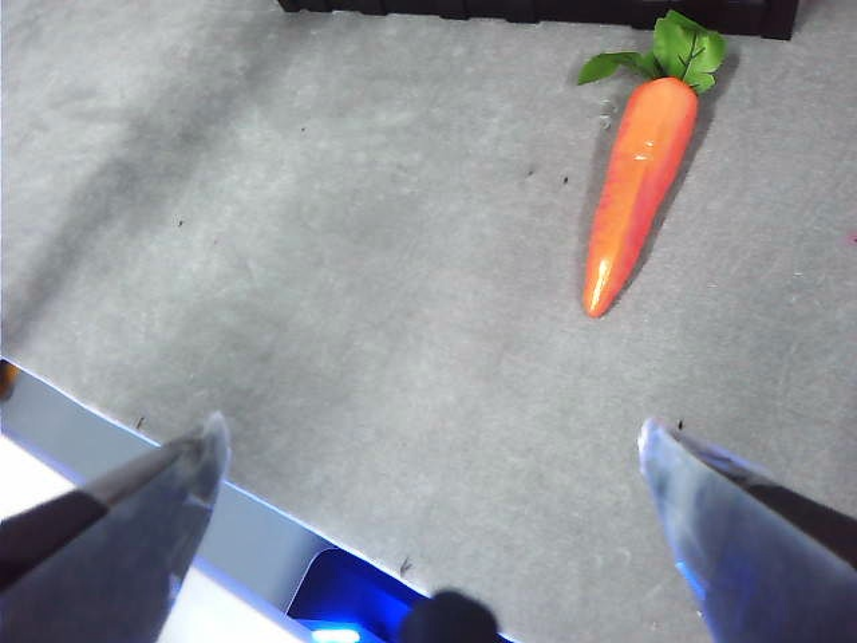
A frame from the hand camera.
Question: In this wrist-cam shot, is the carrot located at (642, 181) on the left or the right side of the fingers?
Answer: To bring the tool in line with the carrot located at (642, 181), nudge it right.

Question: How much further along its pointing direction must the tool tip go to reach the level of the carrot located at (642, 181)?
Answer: Along the tool axis, the carrot located at (642, 181) sits beyond the tool tip by 220 mm.

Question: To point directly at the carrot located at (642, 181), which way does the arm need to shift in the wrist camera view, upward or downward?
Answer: Going by the hand-eye camera, the hand must shift toward the carrot located at (642, 181) up.

